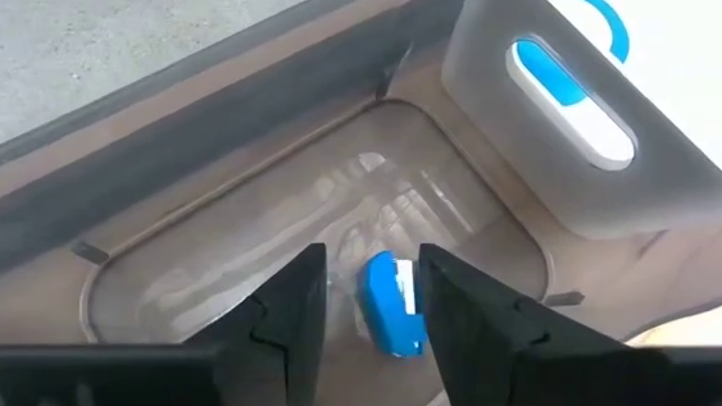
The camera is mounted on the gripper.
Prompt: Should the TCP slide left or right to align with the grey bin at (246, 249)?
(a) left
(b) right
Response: a

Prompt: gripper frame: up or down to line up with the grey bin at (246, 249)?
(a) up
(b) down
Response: b

